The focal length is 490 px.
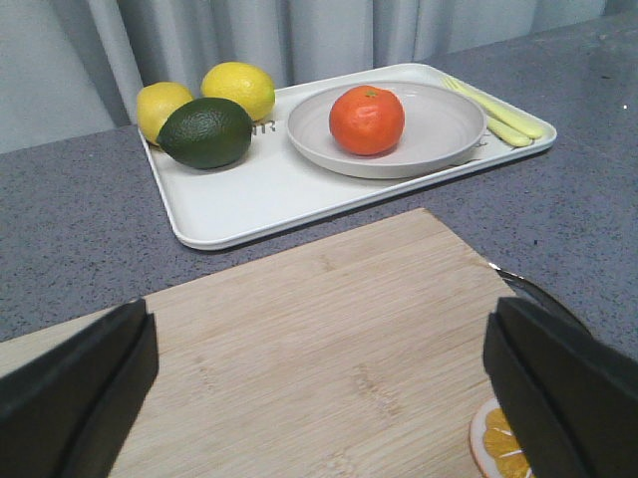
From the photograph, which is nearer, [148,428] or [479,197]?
[148,428]

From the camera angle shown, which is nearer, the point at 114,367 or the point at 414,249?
the point at 114,367

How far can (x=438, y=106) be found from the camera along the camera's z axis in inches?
21.45

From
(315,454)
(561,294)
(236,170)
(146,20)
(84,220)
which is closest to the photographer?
(315,454)

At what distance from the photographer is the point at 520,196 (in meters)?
0.42

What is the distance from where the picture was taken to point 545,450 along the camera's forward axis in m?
0.08

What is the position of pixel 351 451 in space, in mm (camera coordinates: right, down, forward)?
(15, 109, 228)

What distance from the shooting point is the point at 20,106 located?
0.52 m

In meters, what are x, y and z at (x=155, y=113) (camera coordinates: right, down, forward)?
(-0.161, -0.101, 0.479)

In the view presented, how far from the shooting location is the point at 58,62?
511mm

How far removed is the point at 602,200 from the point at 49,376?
435 millimetres

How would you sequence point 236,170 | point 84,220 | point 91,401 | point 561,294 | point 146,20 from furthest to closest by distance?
point 146,20 > point 236,170 > point 84,220 > point 561,294 > point 91,401

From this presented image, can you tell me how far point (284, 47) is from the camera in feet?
2.10

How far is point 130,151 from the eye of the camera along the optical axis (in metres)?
0.52

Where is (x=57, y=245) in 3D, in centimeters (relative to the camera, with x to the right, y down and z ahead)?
(-20.9, 2.3, 39.3)

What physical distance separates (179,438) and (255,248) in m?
0.16

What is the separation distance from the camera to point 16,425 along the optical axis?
6.1 centimetres

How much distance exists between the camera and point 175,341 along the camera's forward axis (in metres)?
0.29

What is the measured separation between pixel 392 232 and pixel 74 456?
0.30 metres

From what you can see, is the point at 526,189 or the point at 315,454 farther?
the point at 526,189

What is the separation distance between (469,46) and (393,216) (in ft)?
1.64

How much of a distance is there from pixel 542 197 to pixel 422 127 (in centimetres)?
15.8

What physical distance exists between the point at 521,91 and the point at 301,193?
13.49 inches
